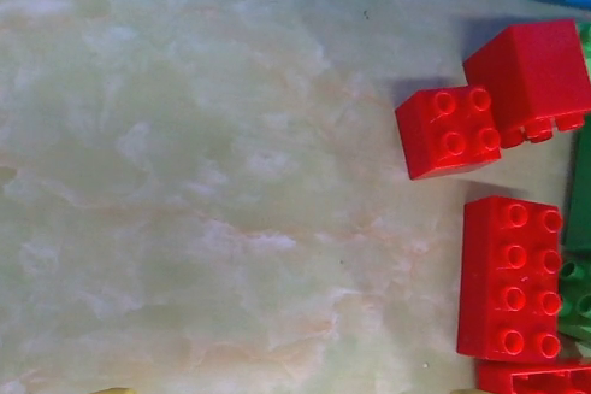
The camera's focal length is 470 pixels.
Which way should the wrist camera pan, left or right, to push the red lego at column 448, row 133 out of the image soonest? left
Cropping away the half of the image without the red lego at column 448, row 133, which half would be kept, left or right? right
